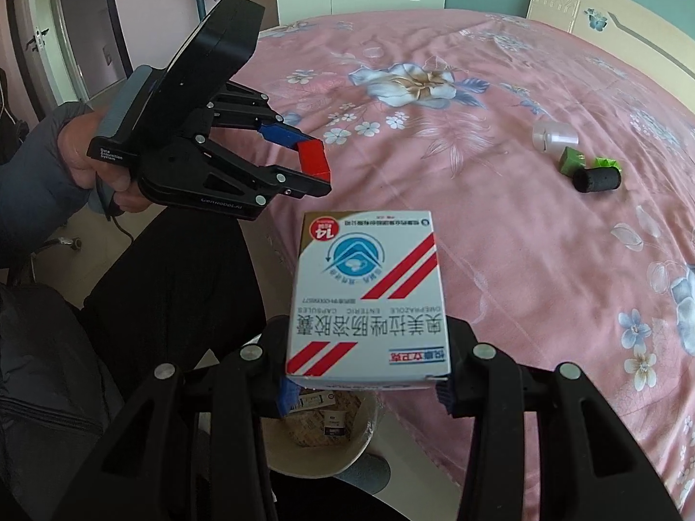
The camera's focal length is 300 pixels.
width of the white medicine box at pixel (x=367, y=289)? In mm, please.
43mm

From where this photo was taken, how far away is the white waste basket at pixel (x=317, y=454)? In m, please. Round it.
0.42m

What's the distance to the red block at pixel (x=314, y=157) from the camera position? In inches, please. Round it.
9in

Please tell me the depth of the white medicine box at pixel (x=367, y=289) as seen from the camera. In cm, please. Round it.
8cm

